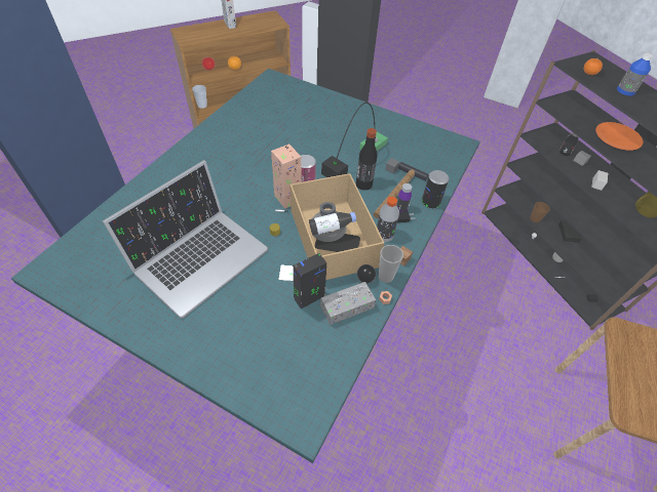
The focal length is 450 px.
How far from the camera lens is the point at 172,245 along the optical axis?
53.64 inches

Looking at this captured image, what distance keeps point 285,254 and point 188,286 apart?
0.989 feet

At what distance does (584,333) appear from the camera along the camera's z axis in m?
2.158

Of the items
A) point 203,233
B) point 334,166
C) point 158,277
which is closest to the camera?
point 158,277

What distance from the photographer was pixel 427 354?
6.745 ft

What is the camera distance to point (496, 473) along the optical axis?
1754 millimetres

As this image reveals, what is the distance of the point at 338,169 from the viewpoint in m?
1.544

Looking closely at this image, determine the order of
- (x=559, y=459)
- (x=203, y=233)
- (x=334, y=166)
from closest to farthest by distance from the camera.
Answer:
(x=203, y=233) → (x=334, y=166) → (x=559, y=459)

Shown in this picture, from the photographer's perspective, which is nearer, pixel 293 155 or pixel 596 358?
pixel 293 155

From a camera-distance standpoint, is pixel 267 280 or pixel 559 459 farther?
pixel 559 459

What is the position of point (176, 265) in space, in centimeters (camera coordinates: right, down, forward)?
(-45.1, 5.9, 131.6)

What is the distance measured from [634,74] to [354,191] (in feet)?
3.984

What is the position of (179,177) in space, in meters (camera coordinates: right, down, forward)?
(-0.425, -0.194, 1.267)

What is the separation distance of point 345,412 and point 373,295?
2.780 feet

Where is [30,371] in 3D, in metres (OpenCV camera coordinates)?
(-1.290, 0.544, 1.925)

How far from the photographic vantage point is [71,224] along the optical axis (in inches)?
90.11

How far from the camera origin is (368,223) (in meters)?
1.359

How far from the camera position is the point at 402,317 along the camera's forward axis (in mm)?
2171

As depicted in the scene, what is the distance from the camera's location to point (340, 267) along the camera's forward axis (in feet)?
4.240

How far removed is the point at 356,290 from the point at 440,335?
1.024m

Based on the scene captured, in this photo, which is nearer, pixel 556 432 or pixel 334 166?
pixel 334 166

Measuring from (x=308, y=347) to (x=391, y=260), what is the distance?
35.5 centimetres

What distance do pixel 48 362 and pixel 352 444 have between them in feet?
4.481
